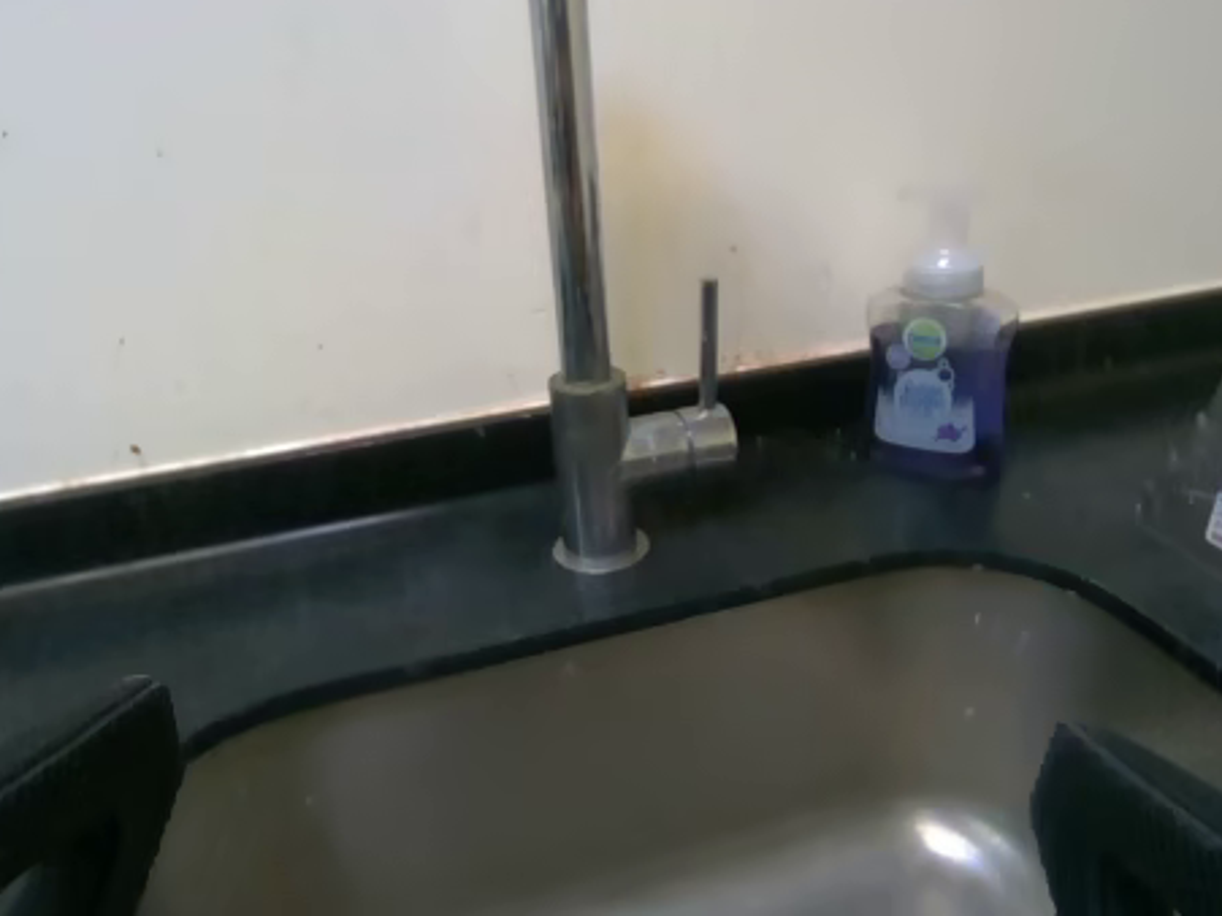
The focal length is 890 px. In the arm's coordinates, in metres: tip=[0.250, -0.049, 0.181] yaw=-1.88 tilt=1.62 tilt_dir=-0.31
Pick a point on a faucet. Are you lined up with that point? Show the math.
Faucet: pixel (619, 453)
Going straight down, the gripper lands: below the image
Gap right in the image: about -0.015 m
Gap up in the image: about 0.310 m
Image right, in the arm's axes = (cos(yaw), sin(yaw)) = (cos(-1.88), sin(-1.88)) = (-0.304, -0.953)
Image up, in the arm's axes = (-sin(yaw), cos(yaw)) = (0.953, -0.304)
Move = gap right * image right + gap up * image up = -0.015 * (-0.304, -0.953) + 0.310 * (0.953, -0.304) = (0.300, -0.080) m
New position = tip + move = (0.250, -0.049) + (0.300, -0.080) = (0.550, -0.129) m
Distance to move = sqrt(0.300^2 + (-0.080)^2) = 0.310 m
Lined up (within 0.02 m)? 0.310 >= 0.02, so no
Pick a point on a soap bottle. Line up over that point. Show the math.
Soap bottle: pixel (944, 323)
Going straight down, the gripper lands: below the image
Gap right in the image: about 0.166 m
Gap up in the image: about 0.397 m
Image right, in the arm's axes = (cos(yaw), sin(yaw)) = (cos(-1.88), sin(-1.88)) = (-0.304, -0.953)
Image up, in the arm's axes = (-sin(yaw), cos(yaw)) = (0.953, -0.304)
Move = gap right * image right + gap up * image up = 0.166 * (-0.304, -0.953) + 0.397 * (0.953, -0.304) = (0.328, -0.279) m
New position = tip + move = (0.250, -0.049) + (0.328, -0.279) = (0.578, -0.328) m
Distance to move = sqrt(0.328^2 + (-0.279)^2) = 0.431 m
Lined up to begin with (within 0.02 m)? 0.431 >= 0.02, so no
